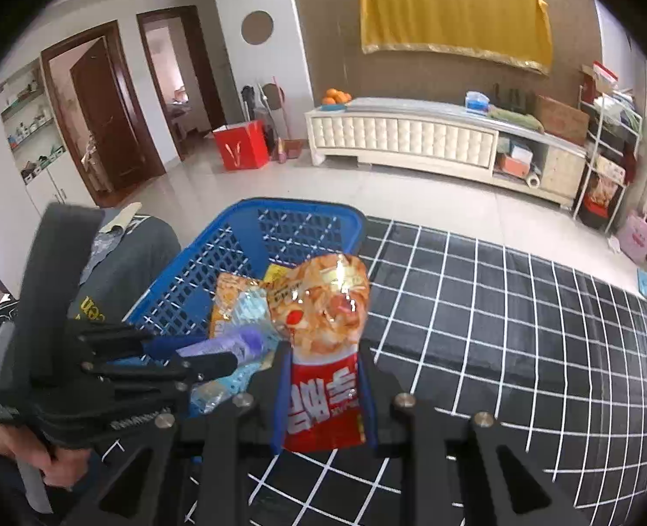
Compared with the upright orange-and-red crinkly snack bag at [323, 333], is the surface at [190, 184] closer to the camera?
no
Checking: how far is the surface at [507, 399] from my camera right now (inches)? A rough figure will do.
8
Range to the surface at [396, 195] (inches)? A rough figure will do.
51
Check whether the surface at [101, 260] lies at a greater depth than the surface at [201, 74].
no
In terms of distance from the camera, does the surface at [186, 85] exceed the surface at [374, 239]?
yes
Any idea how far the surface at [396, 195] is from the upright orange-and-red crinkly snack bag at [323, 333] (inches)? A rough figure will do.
51
